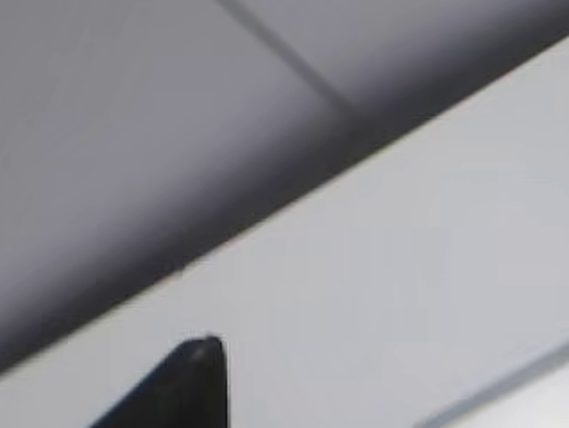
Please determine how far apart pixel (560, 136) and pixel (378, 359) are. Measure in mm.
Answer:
Best guess: 147 mm.
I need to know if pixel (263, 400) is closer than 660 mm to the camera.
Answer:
yes
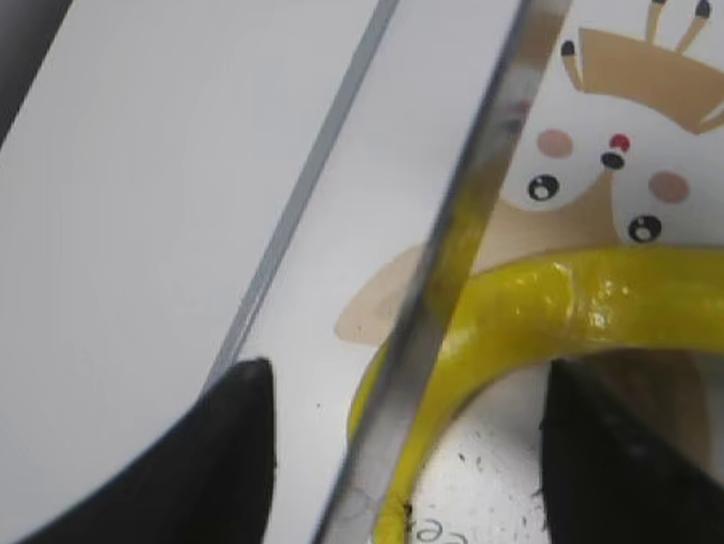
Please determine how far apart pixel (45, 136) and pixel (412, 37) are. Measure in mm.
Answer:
Best guess: 170 mm.
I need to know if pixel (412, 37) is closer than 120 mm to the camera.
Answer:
no
